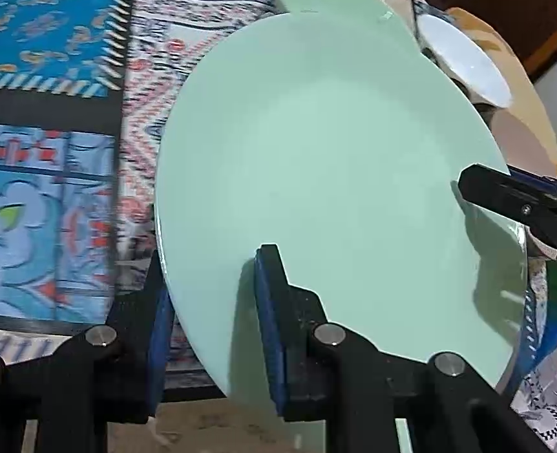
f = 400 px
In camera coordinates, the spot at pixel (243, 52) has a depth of 13.0 cm.
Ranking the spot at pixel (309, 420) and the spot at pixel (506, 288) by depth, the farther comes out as the spot at pixel (506, 288).
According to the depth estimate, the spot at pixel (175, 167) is 11.1 cm from the camera.
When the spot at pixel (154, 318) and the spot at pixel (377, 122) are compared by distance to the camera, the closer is the spot at pixel (154, 318).
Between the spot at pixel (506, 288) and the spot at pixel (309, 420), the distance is 14.7 cm.
